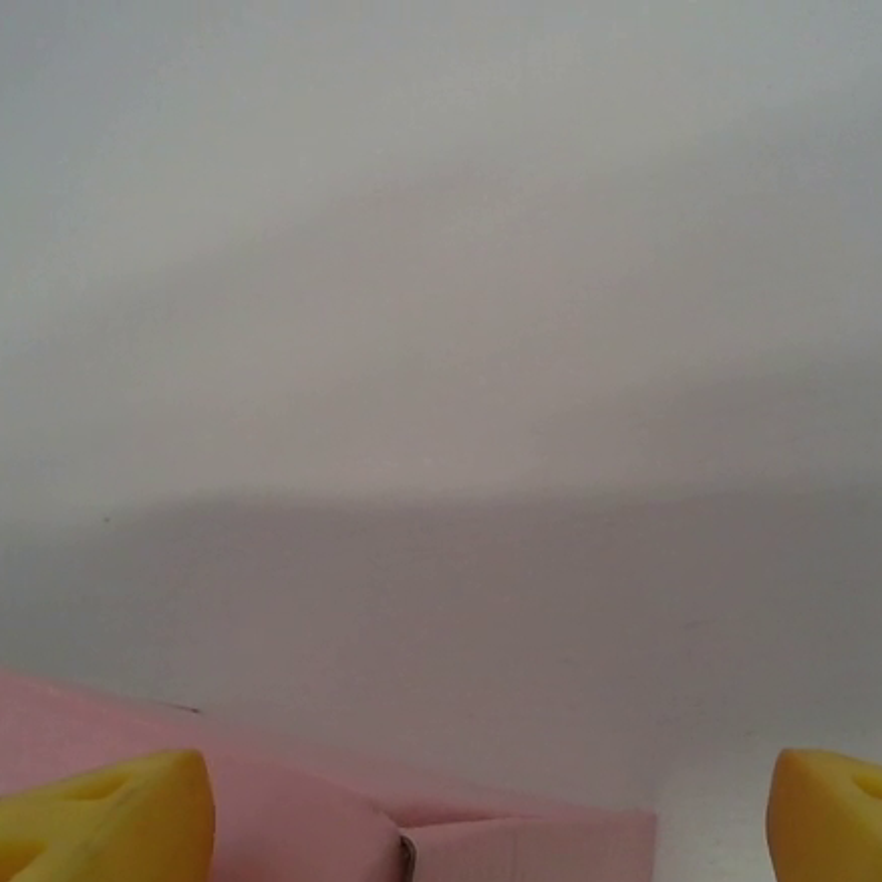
How big a vertical shift, in the gripper's own frame, aims the gripper at the box at 307,826?
Down: 0.009 meters.
Work out how far left or right the box at 307,826 is from the claw.
A) right: 0.024 meters
B) left: 0.024 meters
B
